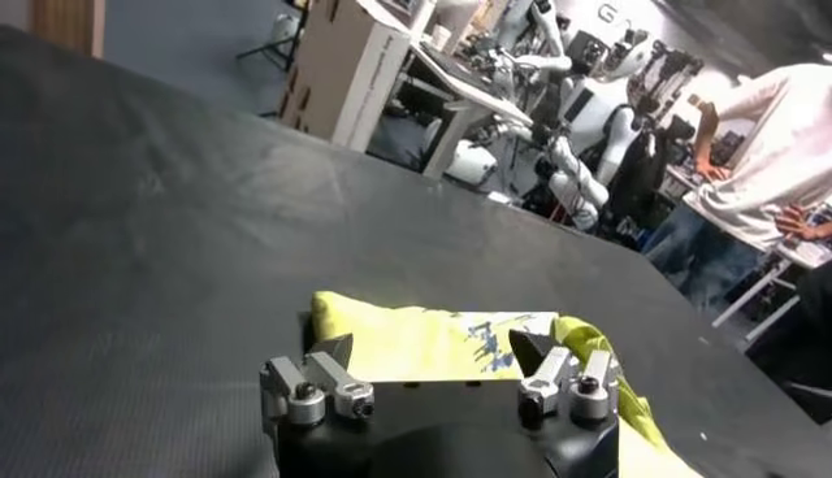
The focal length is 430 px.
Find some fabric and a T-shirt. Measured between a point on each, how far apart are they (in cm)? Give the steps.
Fabric: at (697, 256), depth ≈ 167.8 cm
T-shirt: at (781, 161), depth ≈ 153.9 cm
Difference in the image plane ≈ 41.3 cm
Depth difference = 167.8 - 153.9 = 13.9 cm
Total distance = sqrt(difference in the image plane^2 + depth difference^2) = sqrt(41.3^2 + 13.9^2) = 43.6 cm
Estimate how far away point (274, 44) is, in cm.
321.4
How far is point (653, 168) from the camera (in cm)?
295.3
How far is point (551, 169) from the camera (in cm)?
215.5
